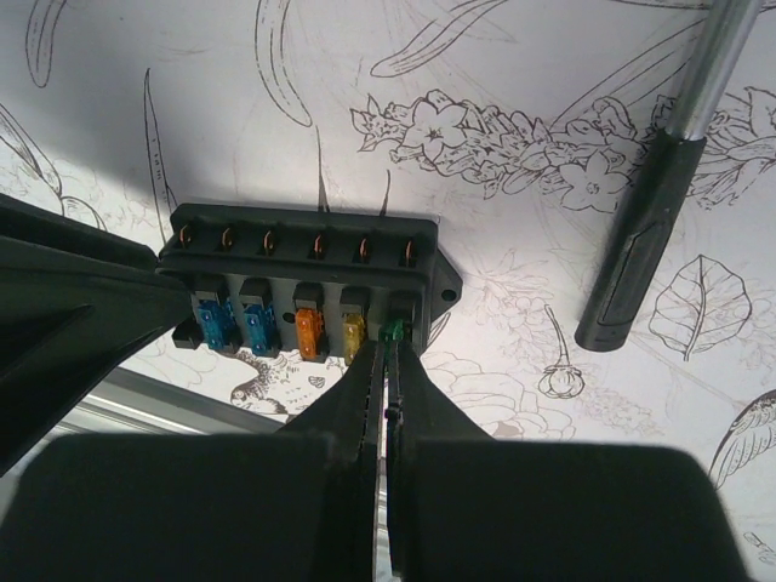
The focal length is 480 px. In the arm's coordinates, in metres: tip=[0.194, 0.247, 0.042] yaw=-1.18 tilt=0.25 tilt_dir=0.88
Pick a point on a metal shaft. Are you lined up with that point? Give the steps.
Metal shaft: pixel (731, 18)
Going straight down, the gripper lands at: (378, 328)
Error right in the image ≈ 0.081 m
Error up in the image ≈ 0.089 m
Image right, in the arm's axes = (cos(yaw), sin(yaw)) = (cos(-1.18), sin(-1.18)) = (0.381, -0.925)
Image up, in the arm's axes = (-sin(yaw), cos(yaw)) = (0.925, 0.381)
Move = error right · image right + error up · image up = 0.081 · (0.381, -0.925) + 0.089 · (0.925, 0.381) = (0.113, -0.041) m
Goal = tip + move = (0.194, 0.247) + (0.113, -0.041) = (0.307, 0.206) m
Length of the move = √(0.113² + (-0.041)²) = 0.120 m
Lined up (within 0.02 m)? 0.120 ≥ 0.02, so no
